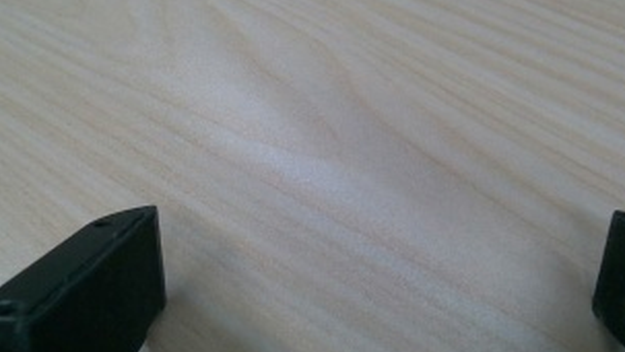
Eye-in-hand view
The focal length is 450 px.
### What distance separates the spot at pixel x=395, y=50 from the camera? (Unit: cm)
Approximately 13.1 cm.

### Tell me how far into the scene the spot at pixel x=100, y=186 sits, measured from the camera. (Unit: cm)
Roughly 11.3 cm.

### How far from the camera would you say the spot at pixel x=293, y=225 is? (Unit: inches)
It's 4.2 in away.

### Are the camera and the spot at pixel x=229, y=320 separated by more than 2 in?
yes

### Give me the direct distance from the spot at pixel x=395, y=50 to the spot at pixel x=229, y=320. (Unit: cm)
About 8.7 cm apart.

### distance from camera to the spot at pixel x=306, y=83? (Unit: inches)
That's 5.0 in.

